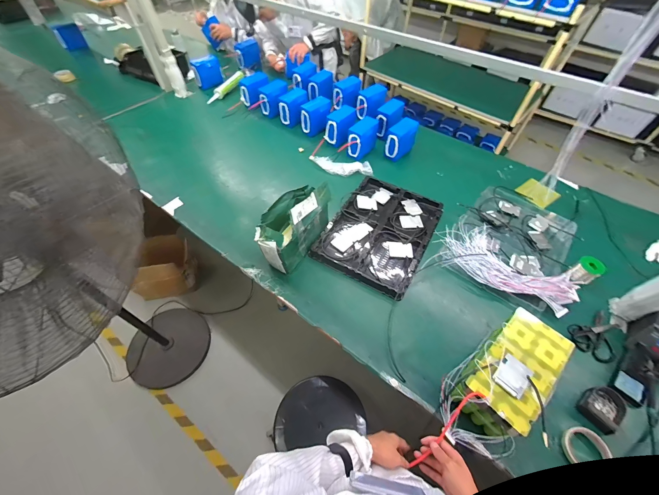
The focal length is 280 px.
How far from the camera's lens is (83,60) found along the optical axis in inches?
73.23

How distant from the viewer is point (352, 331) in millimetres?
846

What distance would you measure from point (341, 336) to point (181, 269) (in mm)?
1091

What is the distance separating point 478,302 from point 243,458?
116.3cm

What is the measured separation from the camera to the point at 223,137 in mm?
1493

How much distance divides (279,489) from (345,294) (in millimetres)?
650

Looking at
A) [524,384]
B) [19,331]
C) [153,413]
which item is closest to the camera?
[524,384]

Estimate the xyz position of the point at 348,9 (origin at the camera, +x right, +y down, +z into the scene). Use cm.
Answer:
(13.8, -175.3, 206.0)

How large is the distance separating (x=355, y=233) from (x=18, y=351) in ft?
3.22

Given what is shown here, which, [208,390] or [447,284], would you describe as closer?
[447,284]

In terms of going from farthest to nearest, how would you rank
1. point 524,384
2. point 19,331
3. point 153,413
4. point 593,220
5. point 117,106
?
point 117,106, point 153,413, point 593,220, point 19,331, point 524,384

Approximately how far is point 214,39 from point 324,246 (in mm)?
1899

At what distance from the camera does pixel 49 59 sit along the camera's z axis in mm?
1788

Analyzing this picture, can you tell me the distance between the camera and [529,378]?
2.034 ft

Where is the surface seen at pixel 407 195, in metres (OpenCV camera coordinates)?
(0.327, -0.219, 1.167)

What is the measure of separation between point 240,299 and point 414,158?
1.24 m

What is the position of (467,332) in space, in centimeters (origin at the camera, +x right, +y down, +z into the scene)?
(42.5, 26.0, 85.9)

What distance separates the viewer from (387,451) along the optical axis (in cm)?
55.3

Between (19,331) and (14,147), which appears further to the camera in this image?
(19,331)

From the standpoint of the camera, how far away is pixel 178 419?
4.089ft

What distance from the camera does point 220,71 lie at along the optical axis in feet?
5.47

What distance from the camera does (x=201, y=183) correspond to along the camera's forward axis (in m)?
1.27

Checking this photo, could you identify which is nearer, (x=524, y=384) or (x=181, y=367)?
(x=524, y=384)
